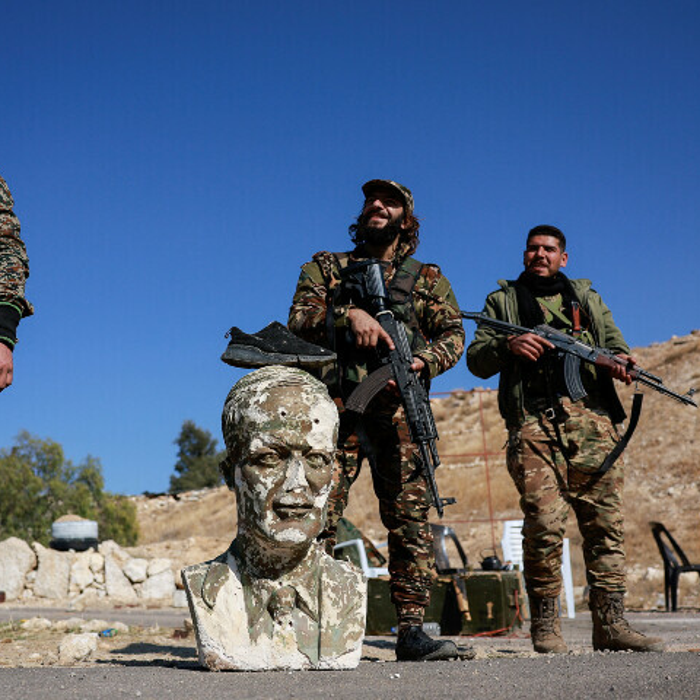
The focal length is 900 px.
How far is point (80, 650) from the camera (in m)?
5.86
